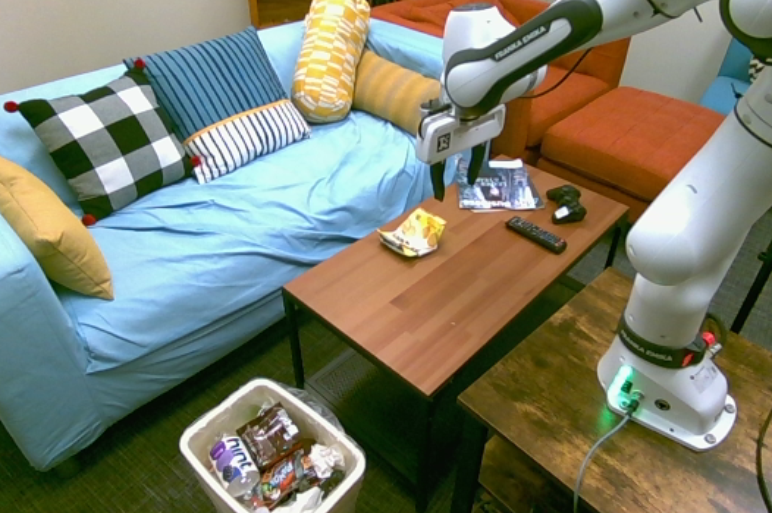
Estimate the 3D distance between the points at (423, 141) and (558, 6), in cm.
33.6
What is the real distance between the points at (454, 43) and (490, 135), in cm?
22.3
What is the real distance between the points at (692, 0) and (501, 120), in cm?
44.2
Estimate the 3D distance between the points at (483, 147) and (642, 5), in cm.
44.7
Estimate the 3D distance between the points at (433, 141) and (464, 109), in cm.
13.7
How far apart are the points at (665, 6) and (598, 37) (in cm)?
8.2
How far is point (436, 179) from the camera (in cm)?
107.8
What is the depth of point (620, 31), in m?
0.733
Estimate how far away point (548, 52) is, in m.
0.759
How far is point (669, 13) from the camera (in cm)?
70.8
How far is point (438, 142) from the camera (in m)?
1.004
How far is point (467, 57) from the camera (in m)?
0.836
